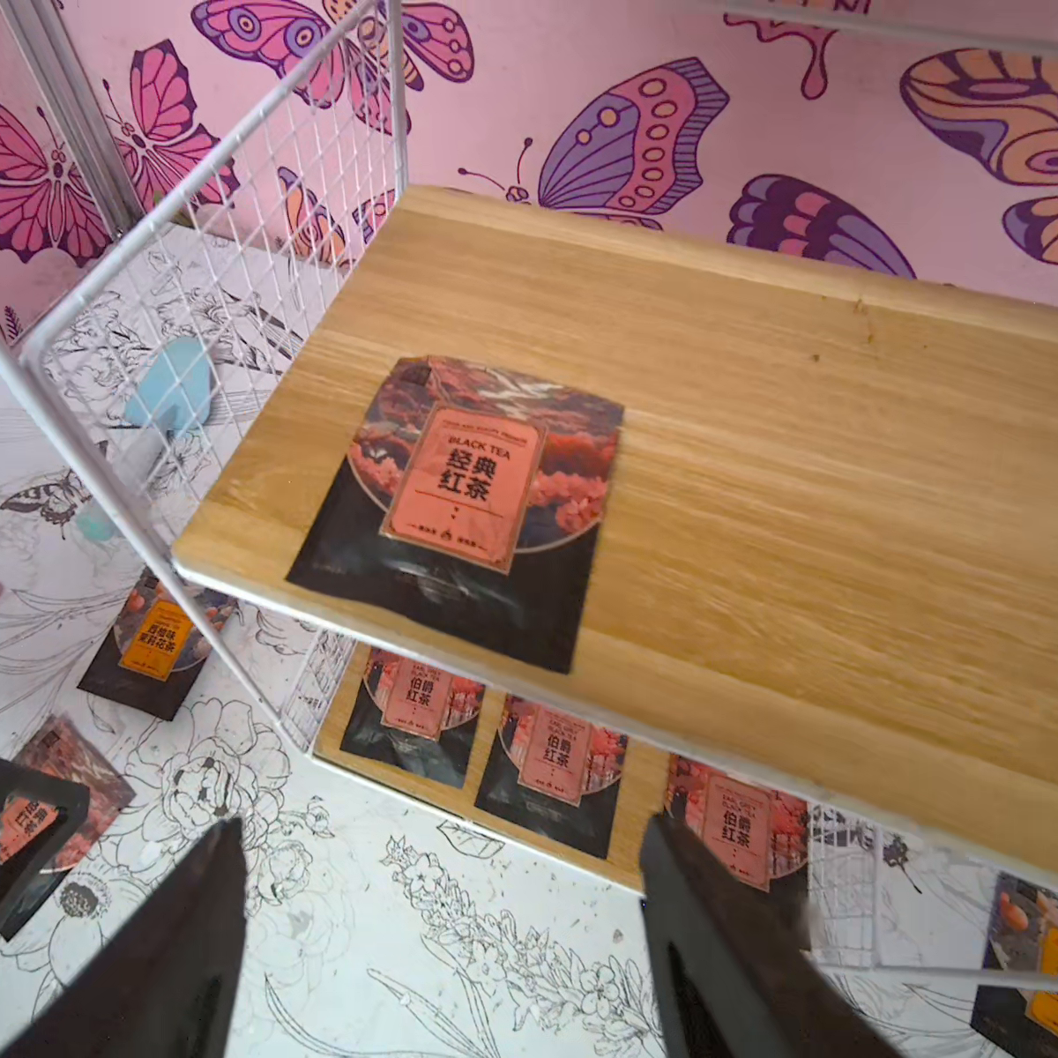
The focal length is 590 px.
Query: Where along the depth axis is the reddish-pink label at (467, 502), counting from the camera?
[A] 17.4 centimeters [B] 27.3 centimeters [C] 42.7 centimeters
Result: [A] 17.4 centimeters
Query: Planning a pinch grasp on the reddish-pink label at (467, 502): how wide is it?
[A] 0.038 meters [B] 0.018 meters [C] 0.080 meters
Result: [A] 0.038 meters
